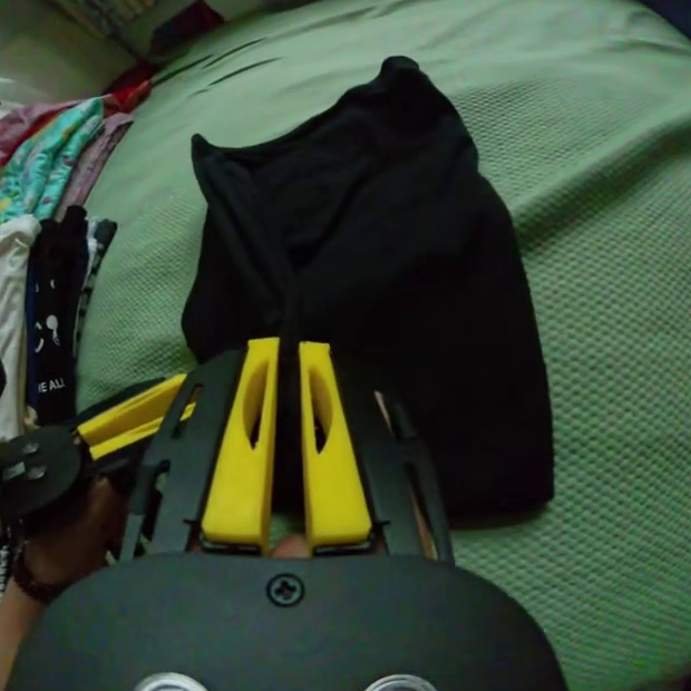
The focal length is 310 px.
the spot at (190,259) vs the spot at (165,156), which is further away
spot at (165,156)

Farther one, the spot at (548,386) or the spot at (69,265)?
spot at (69,265)

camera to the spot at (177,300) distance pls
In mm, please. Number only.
355

